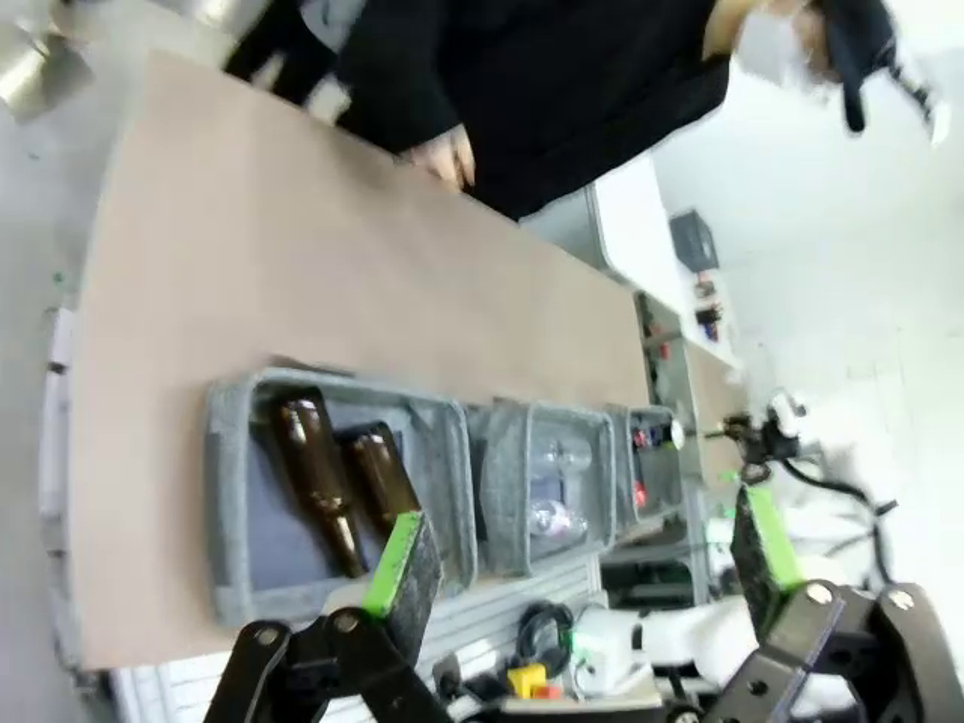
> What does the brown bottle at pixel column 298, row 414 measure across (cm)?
5 centimetres
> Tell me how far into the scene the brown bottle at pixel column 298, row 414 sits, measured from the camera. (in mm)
475 millimetres
